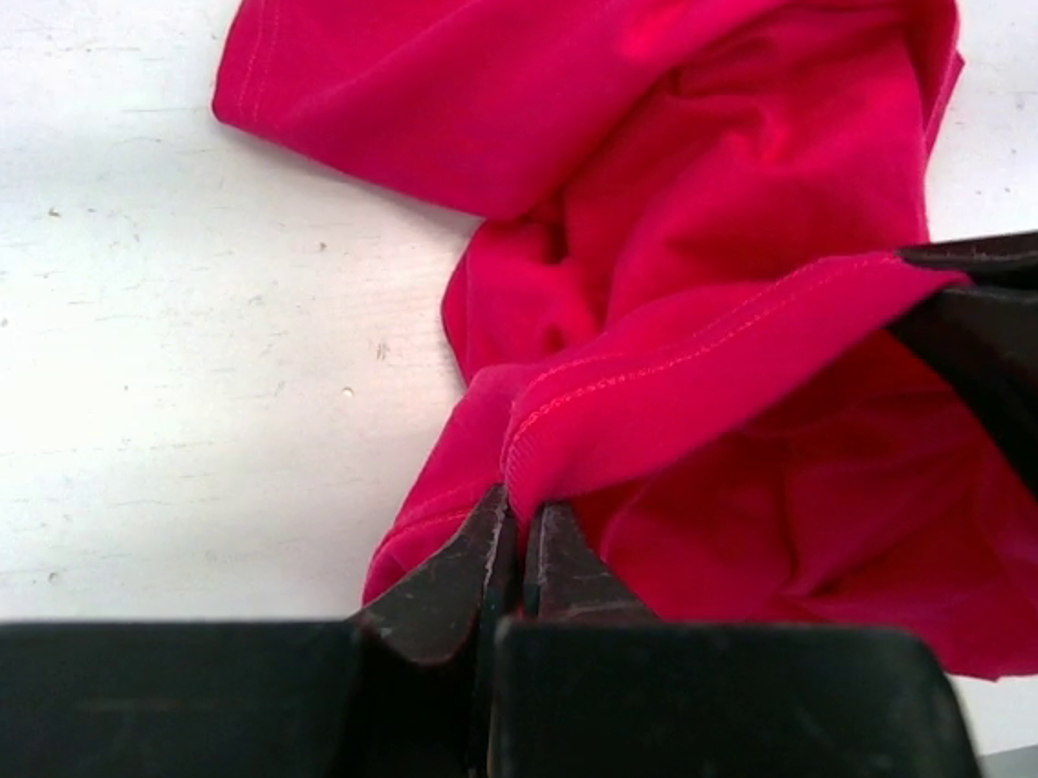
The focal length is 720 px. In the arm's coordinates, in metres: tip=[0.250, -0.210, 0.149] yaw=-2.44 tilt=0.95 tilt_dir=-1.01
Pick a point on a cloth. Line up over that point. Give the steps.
Cloth: pixel (687, 156)
Spot straight below the gripper: (479, 484)
Error right in the picture ≈ 0.053 m
Error up in the picture ≈ 0.099 m
Picture right, in the arm's axes = (cos(yaw), sin(yaw)) = (cos(-2.44), sin(-2.44)) = (-0.764, -0.645)
Picture up, in the arm's axes = (-sin(yaw), cos(yaw)) = (0.645, -0.764)
Move = error right · picture right + error up · picture up = 0.053 · (-0.764, -0.645) + 0.099 · (0.645, -0.764) = (0.023, -0.110) m
Target = tip + move = (0.250, -0.210) + (0.023, -0.110) = (0.273, -0.320) m
Length of the move = √(0.023² + (-0.110)²) = 0.112 m
Lined up already (within 0.02 m)? 0.112 ≥ 0.02, so no
